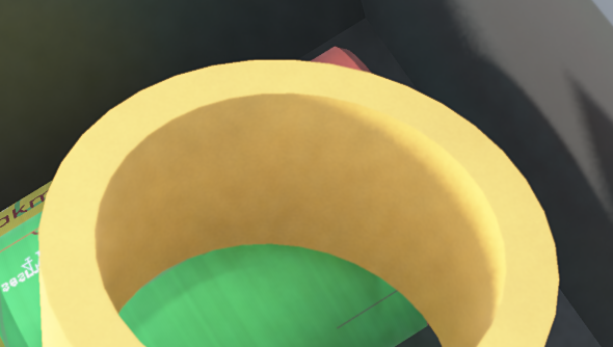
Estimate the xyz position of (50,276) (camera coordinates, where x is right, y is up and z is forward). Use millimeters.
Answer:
(-45, -18, 243)

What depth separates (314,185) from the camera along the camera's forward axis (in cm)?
30.1

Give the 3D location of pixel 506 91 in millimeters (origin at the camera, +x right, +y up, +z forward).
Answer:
(53, 22, 366)

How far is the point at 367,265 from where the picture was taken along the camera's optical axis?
313 millimetres

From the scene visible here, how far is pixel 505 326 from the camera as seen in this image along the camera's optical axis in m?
0.246

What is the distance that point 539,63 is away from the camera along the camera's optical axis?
0.319m

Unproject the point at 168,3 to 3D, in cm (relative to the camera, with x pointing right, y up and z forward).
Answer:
(-4.3, 5.3, 43.2)

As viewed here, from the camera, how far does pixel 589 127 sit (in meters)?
0.310

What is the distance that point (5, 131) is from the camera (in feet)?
1.451

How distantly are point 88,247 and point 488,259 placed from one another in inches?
3.05

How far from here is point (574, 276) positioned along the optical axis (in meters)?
0.426

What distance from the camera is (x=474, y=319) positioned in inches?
11.02

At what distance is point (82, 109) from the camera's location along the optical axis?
456 mm
